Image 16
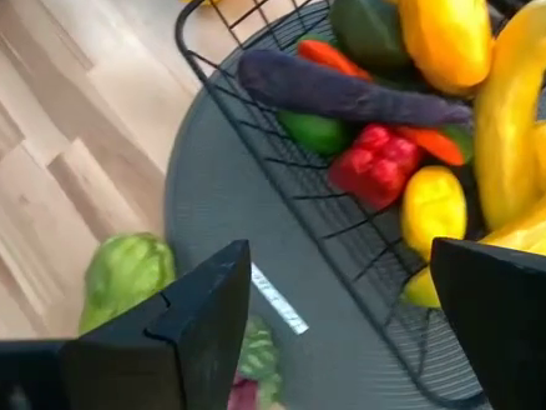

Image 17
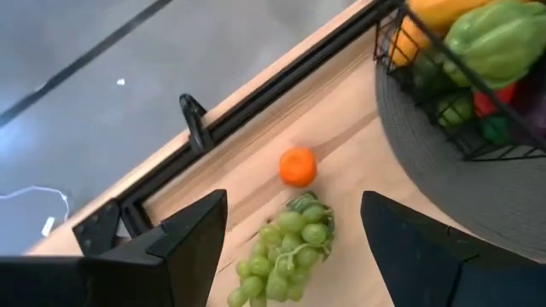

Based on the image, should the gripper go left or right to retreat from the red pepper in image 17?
left
